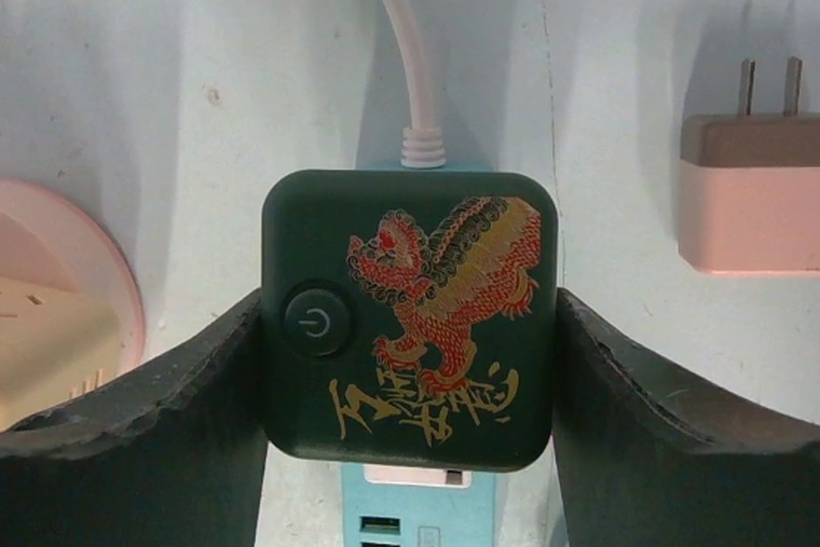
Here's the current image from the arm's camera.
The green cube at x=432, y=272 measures 5.4 centimetres across.
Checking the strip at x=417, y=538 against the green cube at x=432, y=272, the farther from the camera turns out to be the strip.
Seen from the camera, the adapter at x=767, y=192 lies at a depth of 17.3 centimetres.
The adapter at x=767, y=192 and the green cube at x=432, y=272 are 11.1 centimetres apart.
